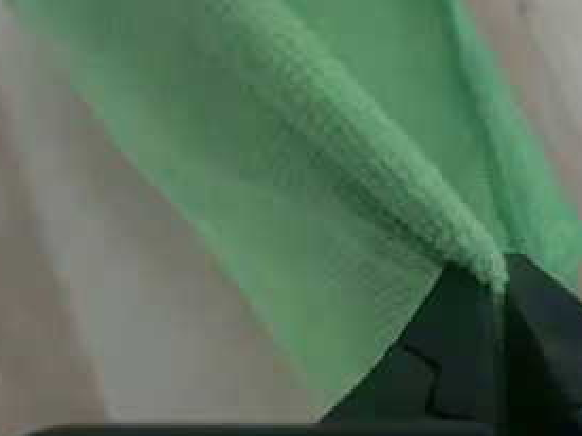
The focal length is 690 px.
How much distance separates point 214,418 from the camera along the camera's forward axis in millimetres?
203

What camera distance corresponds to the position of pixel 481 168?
0.208 m

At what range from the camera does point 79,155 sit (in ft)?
0.691

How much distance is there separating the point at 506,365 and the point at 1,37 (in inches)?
7.31

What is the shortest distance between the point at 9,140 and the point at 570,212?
172 mm

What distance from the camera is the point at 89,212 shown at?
0.209m

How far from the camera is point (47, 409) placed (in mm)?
202

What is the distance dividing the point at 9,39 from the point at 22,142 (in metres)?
0.032

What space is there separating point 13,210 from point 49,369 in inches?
1.77

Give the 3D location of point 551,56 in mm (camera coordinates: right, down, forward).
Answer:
(89, -56, 224)

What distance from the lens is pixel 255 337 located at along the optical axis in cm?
20.7

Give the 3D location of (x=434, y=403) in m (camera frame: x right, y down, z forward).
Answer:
(0.013, 0.017, 0.062)

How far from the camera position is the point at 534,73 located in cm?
22.2

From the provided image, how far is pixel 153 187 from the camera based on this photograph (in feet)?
0.687

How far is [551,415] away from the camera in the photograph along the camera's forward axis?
0.217ft

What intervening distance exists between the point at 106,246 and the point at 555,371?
0.161 metres

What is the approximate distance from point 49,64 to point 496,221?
0.142 m

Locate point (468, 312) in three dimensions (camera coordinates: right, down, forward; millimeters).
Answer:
(21, 11, 82)
